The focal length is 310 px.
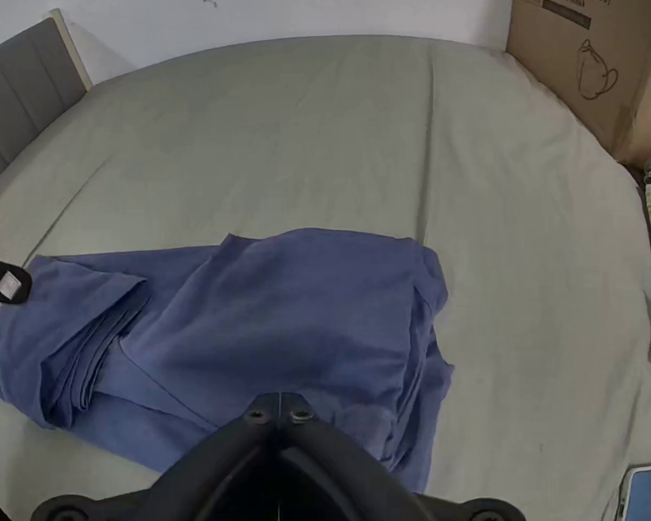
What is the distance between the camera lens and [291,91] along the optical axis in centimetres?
49.2

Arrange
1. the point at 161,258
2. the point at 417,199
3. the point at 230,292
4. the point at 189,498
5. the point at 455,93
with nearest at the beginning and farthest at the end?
the point at 189,498
the point at 230,292
the point at 161,258
the point at 417,199
the point at 455,93

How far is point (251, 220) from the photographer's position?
0.300 meters

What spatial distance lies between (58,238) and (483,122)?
2.104 ft

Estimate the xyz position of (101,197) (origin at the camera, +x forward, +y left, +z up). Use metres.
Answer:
(0.349, 0.313, 0.092)

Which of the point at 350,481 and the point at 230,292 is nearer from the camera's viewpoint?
the point at 350,481

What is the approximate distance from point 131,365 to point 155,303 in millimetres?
61

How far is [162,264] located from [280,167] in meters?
0.175

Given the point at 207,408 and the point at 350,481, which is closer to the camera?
the point at 350,481

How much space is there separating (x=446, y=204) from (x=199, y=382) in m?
0.279

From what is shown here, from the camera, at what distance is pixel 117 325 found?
21.9 cm

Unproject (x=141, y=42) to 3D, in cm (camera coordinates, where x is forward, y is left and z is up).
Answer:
(75.0, 59.8, 76.4)

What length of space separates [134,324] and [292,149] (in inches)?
10.80

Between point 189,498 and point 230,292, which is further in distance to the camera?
point 230,292

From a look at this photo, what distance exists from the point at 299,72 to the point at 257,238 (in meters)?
0.454

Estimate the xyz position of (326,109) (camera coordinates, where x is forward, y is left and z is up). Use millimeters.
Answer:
(436, -7, 231)

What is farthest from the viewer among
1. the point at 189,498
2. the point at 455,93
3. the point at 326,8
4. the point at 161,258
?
the point at 326,8

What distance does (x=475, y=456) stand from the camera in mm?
167

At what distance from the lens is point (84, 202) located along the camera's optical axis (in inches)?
13.75

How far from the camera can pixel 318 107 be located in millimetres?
443

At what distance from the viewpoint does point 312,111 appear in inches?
17.16

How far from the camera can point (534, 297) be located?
9.34 inches

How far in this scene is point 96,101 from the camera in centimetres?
67.4
